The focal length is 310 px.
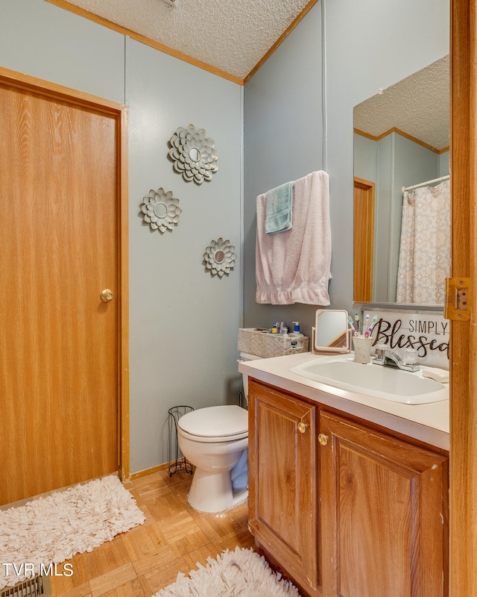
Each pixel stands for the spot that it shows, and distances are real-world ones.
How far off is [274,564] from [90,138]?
7.15 ft

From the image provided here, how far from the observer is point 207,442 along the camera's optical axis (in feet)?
4.74

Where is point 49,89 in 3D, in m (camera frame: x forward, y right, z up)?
(1.54, -0.93, 1.03)

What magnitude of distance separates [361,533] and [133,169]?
187 cm

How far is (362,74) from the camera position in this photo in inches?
54.2

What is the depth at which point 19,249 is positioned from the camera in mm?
1534

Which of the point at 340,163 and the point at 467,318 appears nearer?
the point at 467,318

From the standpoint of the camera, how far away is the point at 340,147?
1.47m

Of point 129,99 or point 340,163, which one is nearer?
point 340,163

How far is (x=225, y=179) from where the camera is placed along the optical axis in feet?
6.83

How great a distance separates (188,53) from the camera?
1.90 m

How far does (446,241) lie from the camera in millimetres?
1099

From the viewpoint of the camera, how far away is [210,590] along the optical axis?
3.57ft

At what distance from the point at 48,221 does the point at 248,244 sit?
3.83ft

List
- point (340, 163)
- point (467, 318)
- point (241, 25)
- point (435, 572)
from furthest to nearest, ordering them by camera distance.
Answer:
point (241, 25) > point (340, 163) > point (435, 572) > point (467, 318)

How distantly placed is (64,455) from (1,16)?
215 centimetres

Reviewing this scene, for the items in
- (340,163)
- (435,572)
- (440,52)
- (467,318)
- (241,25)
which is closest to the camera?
(467,318)

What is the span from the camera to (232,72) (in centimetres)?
208

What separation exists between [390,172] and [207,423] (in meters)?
1.42

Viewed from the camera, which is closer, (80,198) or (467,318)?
(467,318)

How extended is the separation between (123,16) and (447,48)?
1.58m

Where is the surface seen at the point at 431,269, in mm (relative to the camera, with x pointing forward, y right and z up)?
(1149, 714, 106)

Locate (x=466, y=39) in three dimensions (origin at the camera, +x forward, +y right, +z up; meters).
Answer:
(0.46, 0.34, 0.39)
